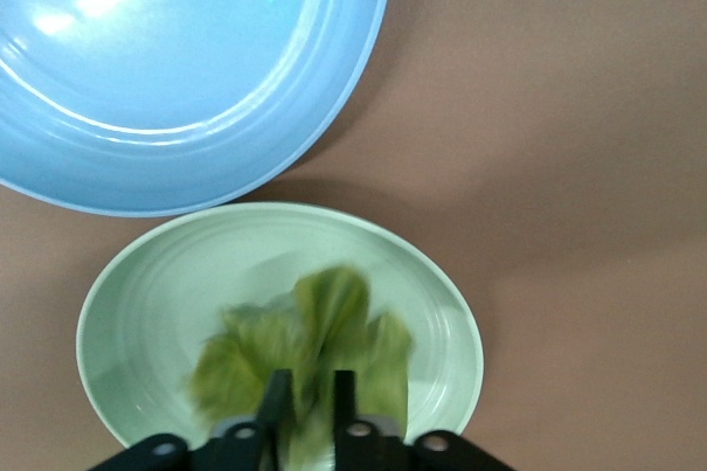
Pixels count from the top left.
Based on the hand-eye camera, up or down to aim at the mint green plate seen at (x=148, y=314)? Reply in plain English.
Up.
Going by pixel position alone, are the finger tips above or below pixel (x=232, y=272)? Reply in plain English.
In the image, the finger tips are below pixel (x=232, y=272).
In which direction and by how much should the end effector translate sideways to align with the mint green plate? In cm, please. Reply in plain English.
Approximately 8.2 centimetres left.
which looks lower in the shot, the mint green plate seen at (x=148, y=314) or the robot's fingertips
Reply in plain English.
The robot's fingertips are lower in the shot.
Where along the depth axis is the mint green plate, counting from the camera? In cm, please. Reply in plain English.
Close to 21.6 centimetres.
